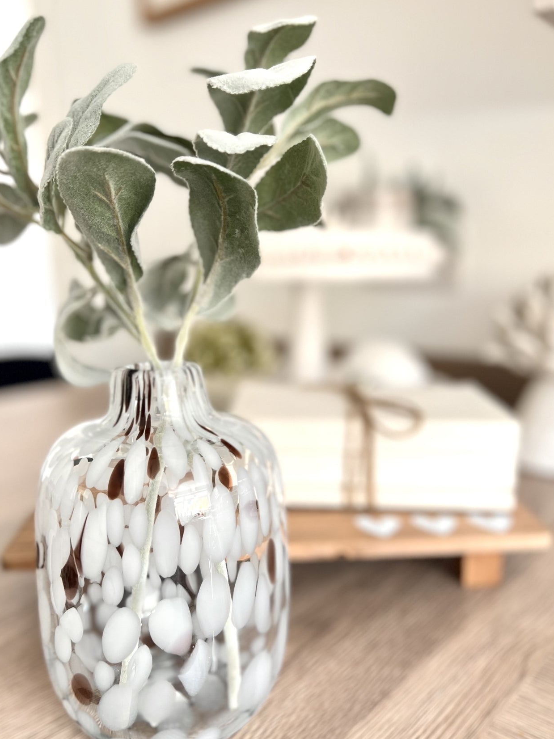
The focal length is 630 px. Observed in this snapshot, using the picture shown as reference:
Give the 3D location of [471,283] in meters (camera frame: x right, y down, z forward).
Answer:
(0.28, -0.12, 0.91)

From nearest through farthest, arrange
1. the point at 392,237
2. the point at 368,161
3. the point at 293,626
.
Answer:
the point at 293,626, the point at 392,237, the point at 368,161

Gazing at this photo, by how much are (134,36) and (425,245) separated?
0.88 m

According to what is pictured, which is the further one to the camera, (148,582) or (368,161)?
(368,161)

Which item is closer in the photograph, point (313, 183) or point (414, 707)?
point (313, 183)

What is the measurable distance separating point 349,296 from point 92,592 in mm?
851

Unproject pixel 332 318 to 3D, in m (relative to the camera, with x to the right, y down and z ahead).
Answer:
(0.10, -0.09, 1.09)

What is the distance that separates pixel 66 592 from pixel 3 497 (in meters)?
0.40

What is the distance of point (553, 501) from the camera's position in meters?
0.60

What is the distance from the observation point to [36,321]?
2.12m

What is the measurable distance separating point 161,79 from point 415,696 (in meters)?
1.23

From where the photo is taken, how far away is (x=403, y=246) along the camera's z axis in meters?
0.78

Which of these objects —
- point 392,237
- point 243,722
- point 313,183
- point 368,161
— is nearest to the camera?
point 313,183

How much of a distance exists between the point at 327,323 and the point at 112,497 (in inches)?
34.0

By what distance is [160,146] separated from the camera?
28 cm

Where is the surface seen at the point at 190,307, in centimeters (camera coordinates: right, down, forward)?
(-4, -3, 28)

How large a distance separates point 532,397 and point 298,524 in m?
0.36

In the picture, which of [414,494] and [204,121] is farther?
[204,121]

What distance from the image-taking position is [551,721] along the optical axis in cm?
31

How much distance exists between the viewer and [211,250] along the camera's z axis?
253 mm

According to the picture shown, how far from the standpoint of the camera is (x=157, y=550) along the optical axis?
0.83 ft

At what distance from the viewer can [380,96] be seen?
0.30m

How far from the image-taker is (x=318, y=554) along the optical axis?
0.42m
